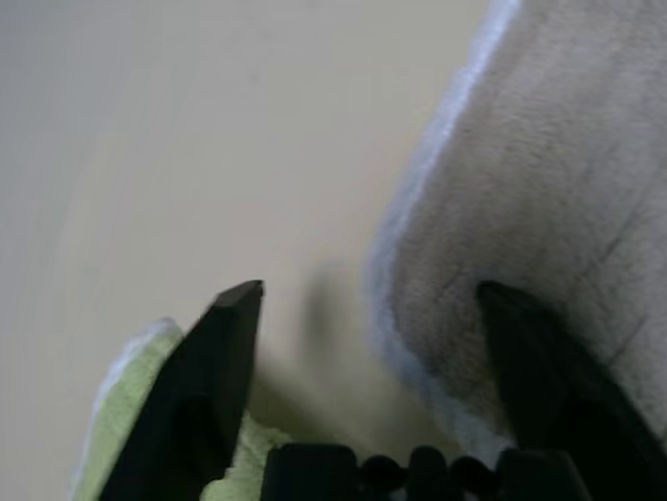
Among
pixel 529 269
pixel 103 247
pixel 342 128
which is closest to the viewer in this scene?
pixel 529 269

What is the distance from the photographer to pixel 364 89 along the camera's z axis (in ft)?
0.564

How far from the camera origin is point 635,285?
0.106 m

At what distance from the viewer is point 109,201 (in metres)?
0.276

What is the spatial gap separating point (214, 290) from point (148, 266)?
2.40 inches

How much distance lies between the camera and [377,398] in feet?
0.464

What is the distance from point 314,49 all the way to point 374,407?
160 mm

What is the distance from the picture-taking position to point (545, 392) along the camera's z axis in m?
0.086

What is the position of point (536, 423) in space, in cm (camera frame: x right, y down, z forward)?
(4.4, 3.7, 8.9)

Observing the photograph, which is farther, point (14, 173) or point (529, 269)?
point (14, 173)

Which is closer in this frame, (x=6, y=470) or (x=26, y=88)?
(x=6, y=470)

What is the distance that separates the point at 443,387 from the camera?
12.5 centimetres

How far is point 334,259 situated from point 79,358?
0.198 meters

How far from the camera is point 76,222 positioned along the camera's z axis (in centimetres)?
29.9

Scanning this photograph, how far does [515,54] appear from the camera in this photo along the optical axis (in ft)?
0.452

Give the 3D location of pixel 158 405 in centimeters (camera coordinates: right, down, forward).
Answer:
(-3.3, 2.8, 7.7)

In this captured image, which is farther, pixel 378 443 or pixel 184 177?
pixel 184 177

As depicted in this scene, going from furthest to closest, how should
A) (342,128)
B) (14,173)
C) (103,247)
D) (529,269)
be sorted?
1. (14,173)
2. (103,247)
3. (342,128)
4. (529,269)

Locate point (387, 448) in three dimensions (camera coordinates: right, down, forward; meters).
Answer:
(0.018, 0.064, 0.135)

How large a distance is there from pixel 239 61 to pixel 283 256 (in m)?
0.121

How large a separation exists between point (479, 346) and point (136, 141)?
25.3 centimetres

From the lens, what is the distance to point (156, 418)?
0.074 m
